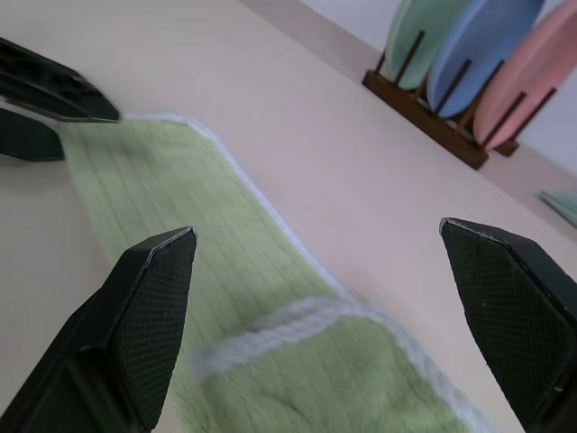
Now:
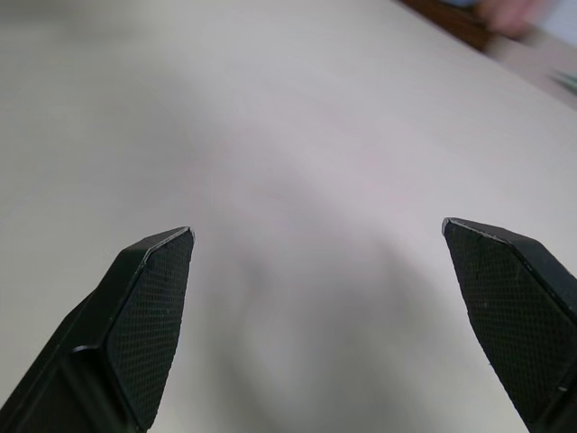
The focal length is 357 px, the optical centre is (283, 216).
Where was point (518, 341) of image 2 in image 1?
on the gripper
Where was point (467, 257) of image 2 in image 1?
on the gripper
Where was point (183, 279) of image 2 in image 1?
on the gripper
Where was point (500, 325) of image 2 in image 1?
on the gripper
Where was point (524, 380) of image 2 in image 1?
on the gripper
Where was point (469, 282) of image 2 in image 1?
on the gripper
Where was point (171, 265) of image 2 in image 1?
on the gripper
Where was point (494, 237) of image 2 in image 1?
on the gripper
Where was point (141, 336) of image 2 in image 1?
on the gripper
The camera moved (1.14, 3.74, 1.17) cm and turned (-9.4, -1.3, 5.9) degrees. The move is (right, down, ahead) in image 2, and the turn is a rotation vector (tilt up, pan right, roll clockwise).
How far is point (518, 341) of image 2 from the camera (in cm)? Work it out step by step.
Match in image 1: it moves with the camera, so can't triangulate
Estimated depth ≈ 7.0 cm
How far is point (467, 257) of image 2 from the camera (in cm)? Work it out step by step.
Match in image 1: it moves with the camera, so can't triangulate
Estimated depth ≈ 9.0 cm
